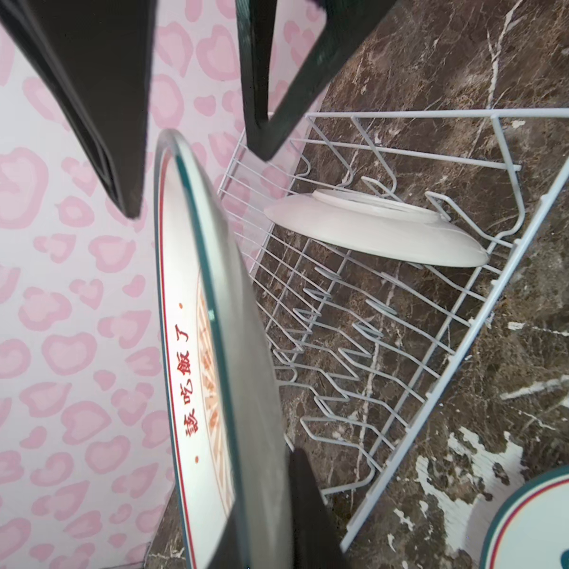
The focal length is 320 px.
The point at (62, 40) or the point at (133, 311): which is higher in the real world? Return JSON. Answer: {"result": "point at (62, 40)"}
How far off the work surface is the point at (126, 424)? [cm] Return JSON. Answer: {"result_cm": 11.5}
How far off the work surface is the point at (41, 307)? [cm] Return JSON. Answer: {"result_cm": 29.3}
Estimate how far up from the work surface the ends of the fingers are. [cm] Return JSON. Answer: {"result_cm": 25.5}
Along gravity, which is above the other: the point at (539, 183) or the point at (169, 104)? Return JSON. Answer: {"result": "point at (169, 104)"}
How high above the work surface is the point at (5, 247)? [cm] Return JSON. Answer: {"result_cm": 35.4}
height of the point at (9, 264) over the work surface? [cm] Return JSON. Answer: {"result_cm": 34.4}
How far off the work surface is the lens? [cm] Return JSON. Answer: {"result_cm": 32.6}
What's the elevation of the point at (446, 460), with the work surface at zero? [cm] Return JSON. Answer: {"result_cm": 0.0}
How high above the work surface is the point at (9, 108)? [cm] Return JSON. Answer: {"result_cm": 39.6}
